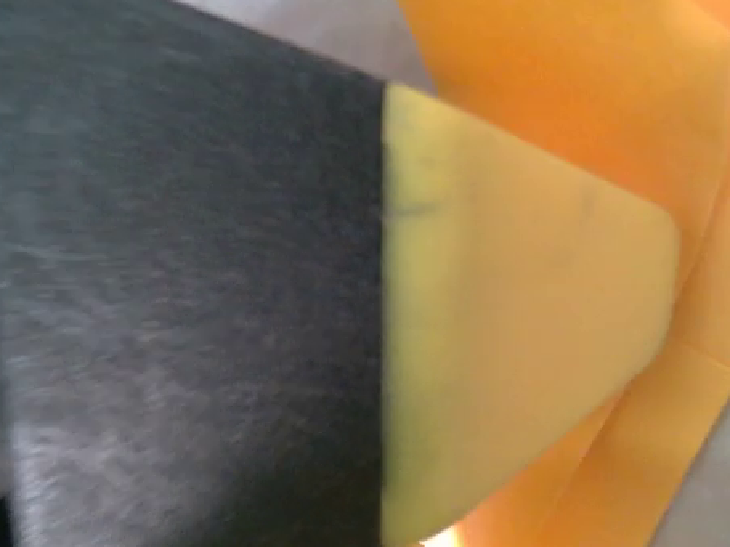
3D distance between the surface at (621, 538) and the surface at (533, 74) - 6.3cm.
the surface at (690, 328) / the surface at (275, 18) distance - 8.9cm.
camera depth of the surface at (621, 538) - 8.6cm.
